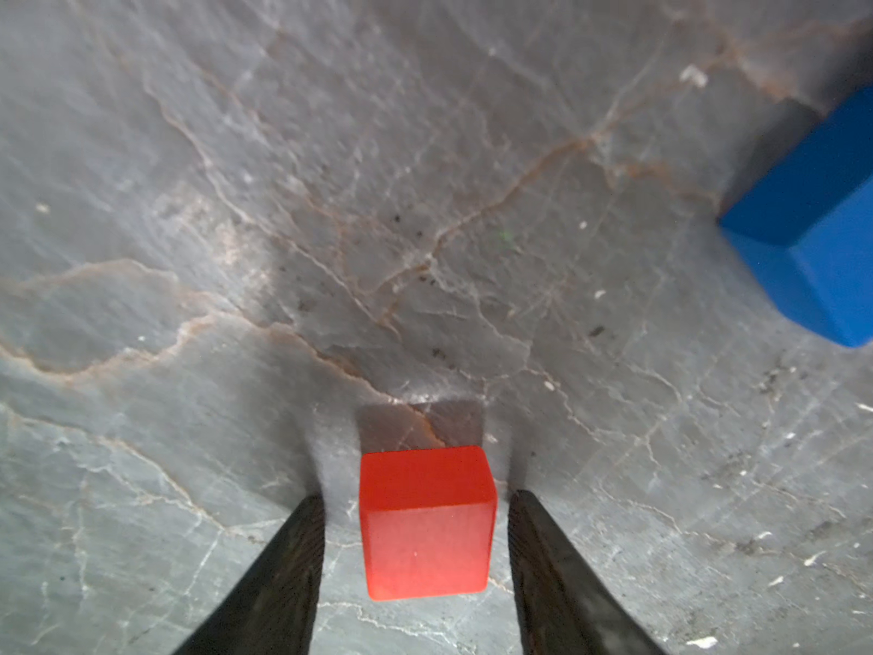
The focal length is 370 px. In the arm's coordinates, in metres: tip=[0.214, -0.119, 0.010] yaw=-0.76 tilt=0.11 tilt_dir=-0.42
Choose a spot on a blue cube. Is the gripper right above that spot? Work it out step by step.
Blue cube: pixel (834, 228)
Spot straight below the gripper: (414, 522)
Gap right in the picture: about 0.063 m
Gap up in the picture: about 0.073 m
Picture right, in the arm's axes = (cos(yaw), sin(yaw)) = (cos(-0.76), sin(-0.76)) = (0.725, -0.689)
Picture up, in the arm's axes = (-sin(yaw), cos(yaw)) = (0.689, 0.725)
Move = gap right * picture right + gap up * picture up = 0.063 * (0.725, -0.689) + 0.073 * (0.689, 0.725) = (0.096, 0.010) m
Target = tip + move = (0.214, -0.119) + (0.096, 0.010) = (0.310, -0.109) m
Distance to move = sqrt(0.096^2 + 0.010^2) = 0.097 m
Lined up (within 0.02 m)? 0.097 >= 0.02, so no
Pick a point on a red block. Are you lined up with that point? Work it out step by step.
Red block: pixel (426, 492)
Spot straight below the gripper: (414, 522)
Gap right in the picture: about 0.003 m
Gap up in the picture: about 0.019 m
Picture right, in the arm's axes = (cos(yaw), sin(yaw)) = (cos(-0.76), sin(-0.76)) = (0.725, -0.689)
Picture up, in the arm's axes = (-sin(yaw), cos(yaw)) = (0.689, 0.725)
Move = gap right * picture right + gap up * picture up = 0.003 * (0.725, -0.689) + 0.019 * (0.689, 0.725) = (0.015, 0.012) m
Target = tip + move = (0.214, -0.119) + (0.015, 0.012) = (0.229, -0.107) m
Distance to move = sqrt(0.015^2 + 0.012^2) = 0.019 m
Lined up (within 0.02 m)? 0.019 < 0.02, so yes
